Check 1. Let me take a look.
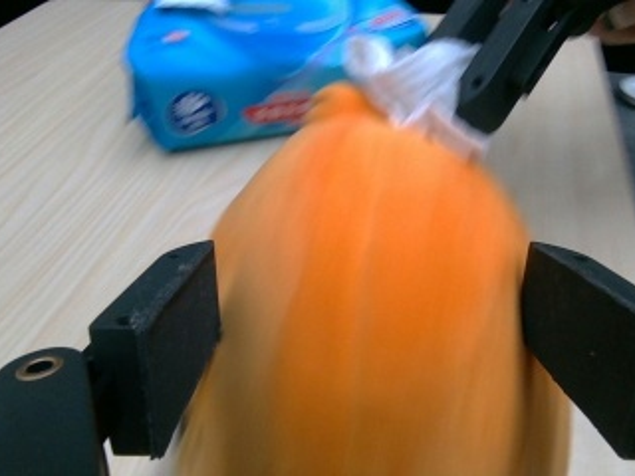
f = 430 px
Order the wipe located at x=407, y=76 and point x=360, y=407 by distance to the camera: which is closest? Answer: point x=360, y=407
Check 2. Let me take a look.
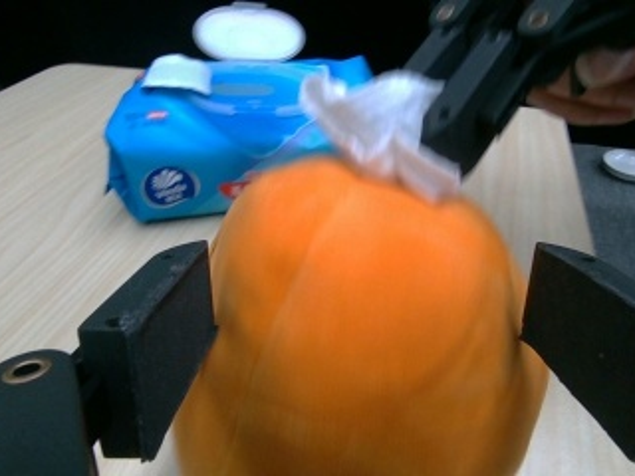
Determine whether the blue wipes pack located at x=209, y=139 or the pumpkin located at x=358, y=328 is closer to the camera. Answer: pumpkin
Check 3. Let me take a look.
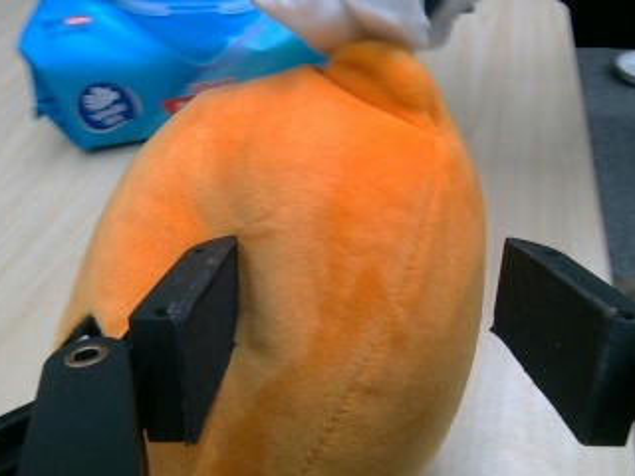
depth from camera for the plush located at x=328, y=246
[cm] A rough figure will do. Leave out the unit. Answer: 10
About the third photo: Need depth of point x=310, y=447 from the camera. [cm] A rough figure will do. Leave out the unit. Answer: 9
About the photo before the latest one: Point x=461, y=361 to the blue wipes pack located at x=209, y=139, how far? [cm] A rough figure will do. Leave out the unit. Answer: 22
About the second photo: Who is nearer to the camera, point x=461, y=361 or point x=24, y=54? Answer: point x=461, y=361
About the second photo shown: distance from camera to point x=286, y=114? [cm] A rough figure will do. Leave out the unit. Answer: 29
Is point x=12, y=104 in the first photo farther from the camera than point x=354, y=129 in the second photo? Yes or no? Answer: yes
